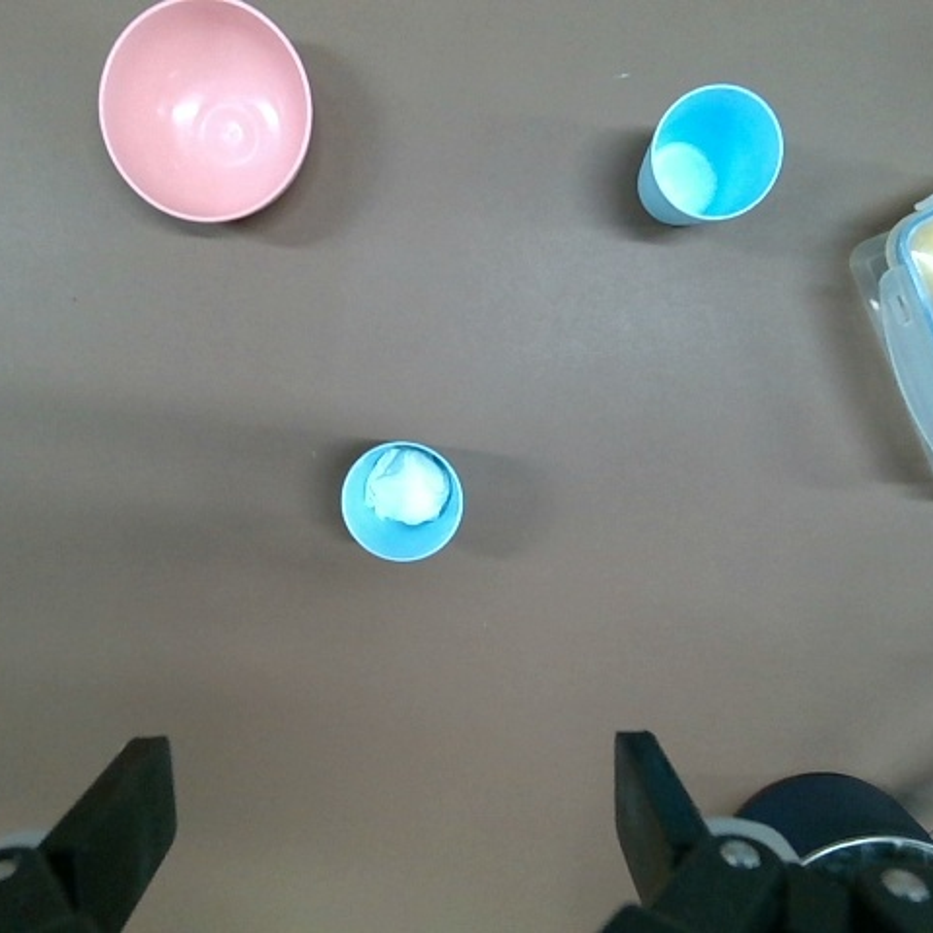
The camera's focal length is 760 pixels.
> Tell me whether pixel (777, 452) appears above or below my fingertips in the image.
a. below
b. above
b
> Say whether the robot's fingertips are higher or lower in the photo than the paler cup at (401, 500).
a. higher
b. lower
b
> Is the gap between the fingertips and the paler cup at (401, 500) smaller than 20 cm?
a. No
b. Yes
a
